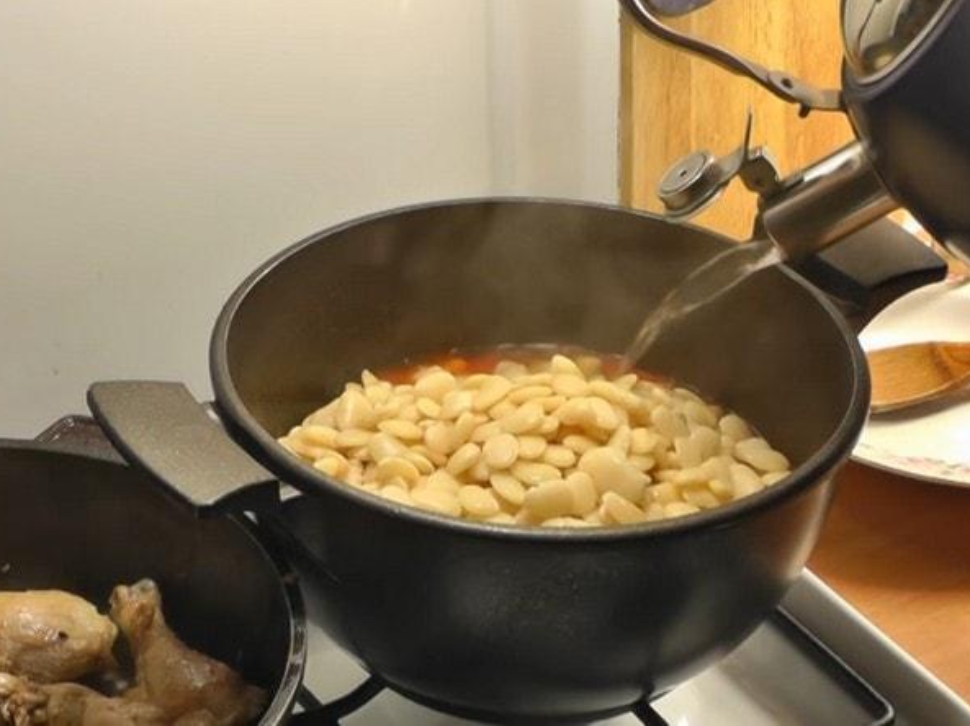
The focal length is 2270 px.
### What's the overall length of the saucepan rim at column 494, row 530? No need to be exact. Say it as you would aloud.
Twenty-three centimetres.

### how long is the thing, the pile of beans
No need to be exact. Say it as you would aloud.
Twenty-one centimetres.

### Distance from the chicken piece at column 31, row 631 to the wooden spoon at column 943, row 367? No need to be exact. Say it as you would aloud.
Forty-seven centimetres.

